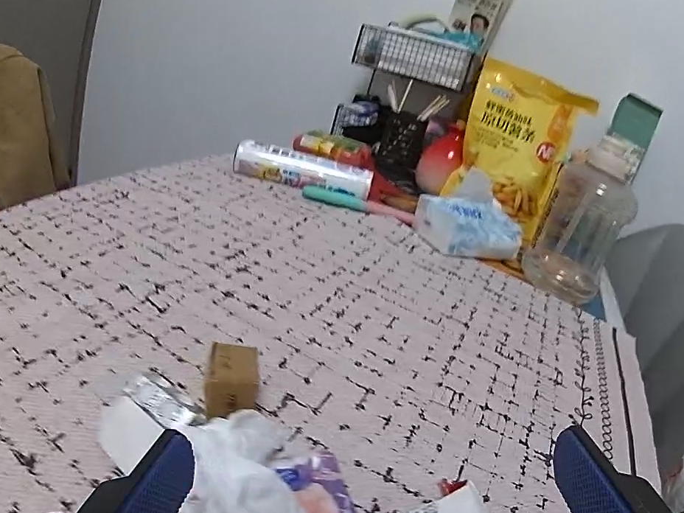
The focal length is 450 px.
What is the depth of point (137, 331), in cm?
29.2
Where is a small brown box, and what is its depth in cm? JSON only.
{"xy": [230, 380], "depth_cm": 22.2}
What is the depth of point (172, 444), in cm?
10.0
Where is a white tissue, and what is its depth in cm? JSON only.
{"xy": [238, 497], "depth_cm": 16.4}
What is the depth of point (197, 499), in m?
0.162
